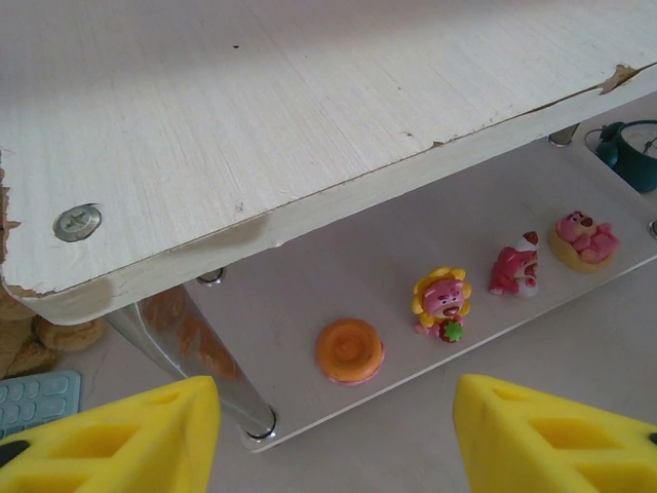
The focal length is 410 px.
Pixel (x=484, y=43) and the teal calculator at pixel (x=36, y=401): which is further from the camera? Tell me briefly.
The farther one is the teal calculator at pixel (x=36, y=401).

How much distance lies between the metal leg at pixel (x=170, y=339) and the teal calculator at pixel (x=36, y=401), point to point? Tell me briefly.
Close to 35.0 cm.

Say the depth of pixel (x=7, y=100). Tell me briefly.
The camera is 13.3 cm from pixel (x=7, y=100).

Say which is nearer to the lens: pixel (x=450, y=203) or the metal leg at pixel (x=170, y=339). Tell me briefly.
the metal leg at pixel (x=170, y=339)

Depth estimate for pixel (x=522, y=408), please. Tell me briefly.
Approximately 7.3 cm.

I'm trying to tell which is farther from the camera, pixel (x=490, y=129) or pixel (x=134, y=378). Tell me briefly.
pixel (x=134, y=378)

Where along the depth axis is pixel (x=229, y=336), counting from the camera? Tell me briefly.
Pixel (x=229, y=336) sits about 38.1 cm away.

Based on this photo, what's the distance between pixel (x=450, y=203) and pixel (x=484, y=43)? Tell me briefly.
33.1 cm

